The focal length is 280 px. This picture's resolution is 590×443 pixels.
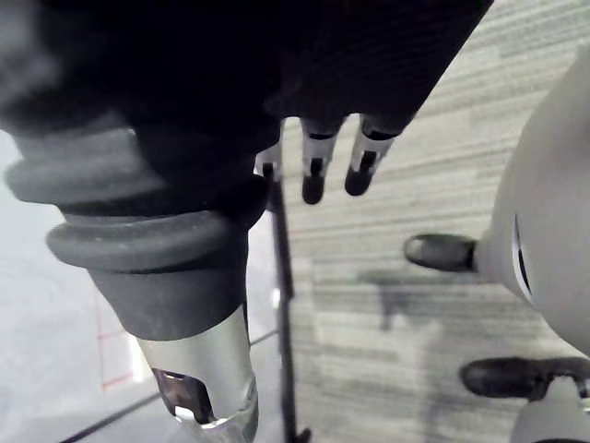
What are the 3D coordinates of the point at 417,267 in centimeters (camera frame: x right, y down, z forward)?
(25.3, 6.9, 54.7)

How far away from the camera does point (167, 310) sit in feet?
0.209

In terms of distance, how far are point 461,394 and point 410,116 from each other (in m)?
0.604

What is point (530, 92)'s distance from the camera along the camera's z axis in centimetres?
46.4

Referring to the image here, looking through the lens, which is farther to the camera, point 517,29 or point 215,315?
point 517,29

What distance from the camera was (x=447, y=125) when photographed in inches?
20.42

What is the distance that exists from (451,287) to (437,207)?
0.497 feet

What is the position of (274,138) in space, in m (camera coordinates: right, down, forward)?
(-0.003, -0.022, 0.064)

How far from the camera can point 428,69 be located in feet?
0.225

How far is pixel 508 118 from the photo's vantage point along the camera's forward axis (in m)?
0.476

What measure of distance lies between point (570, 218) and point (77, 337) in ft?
1.377

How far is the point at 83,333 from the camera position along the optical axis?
0.303 metres

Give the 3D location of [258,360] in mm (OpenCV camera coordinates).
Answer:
(-63, 269, 583)

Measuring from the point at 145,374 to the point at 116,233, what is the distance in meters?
0.388

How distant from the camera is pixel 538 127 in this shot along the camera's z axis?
16.9 centimetres

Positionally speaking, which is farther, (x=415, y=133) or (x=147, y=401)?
(x=415, y=133)

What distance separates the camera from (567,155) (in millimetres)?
141

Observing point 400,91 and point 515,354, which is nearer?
point 400,91

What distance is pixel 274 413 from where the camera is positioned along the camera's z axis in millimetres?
625

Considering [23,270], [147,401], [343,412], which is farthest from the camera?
[343,412]

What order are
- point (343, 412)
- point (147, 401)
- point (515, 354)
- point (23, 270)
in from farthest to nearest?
point (343, 412) > point (515, 354) > point (147, 401) > point (23, 270)

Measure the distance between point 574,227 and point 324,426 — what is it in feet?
2.261

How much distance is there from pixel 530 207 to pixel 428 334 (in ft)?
1.451
